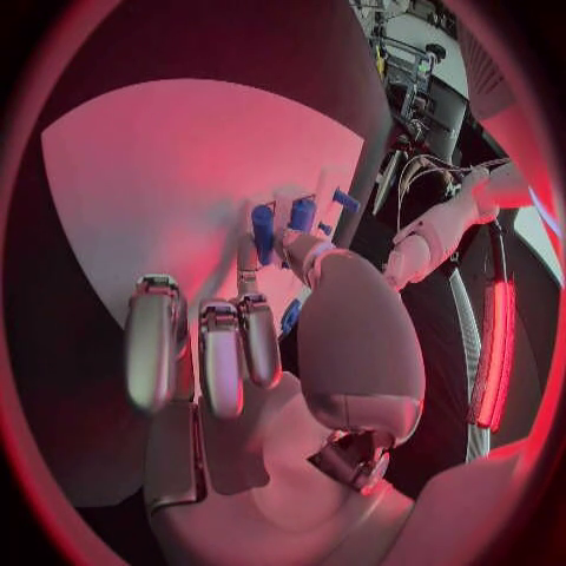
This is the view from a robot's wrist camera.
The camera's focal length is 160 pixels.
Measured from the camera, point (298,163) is 136 millimeters away.
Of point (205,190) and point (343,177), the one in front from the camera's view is point (205,190).
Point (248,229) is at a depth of 130 millimeters.
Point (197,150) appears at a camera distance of 68 millimeters.
